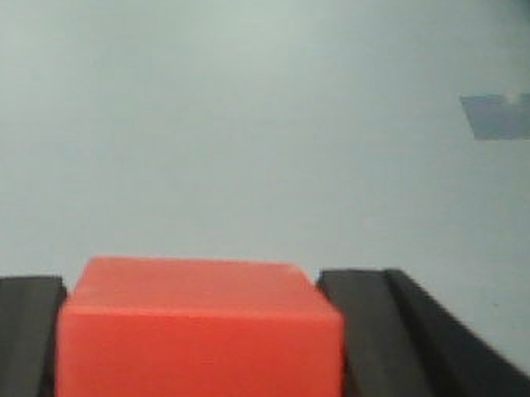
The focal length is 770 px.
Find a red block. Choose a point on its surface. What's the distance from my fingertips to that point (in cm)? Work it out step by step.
Where the fingertips would meet: at (188, 308), depth ≈ 12.0 cm
Red block: at (197, 393), depth ≈ 8.8 cm
Forward = object depth − fingertip depth = 8.8 − 12.0 = -3.2 cm
Right of the fingertips ≈ 0.1 cm
Down from the fingertips ≈ 0.1 cm
Straight-line distance = √(forward² + right² + down²) = √((-3.2)² + 0.1² + 0.1²) = 3.2 cm
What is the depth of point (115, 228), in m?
1.403
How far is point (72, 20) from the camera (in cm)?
181.5
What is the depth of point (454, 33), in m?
1.773
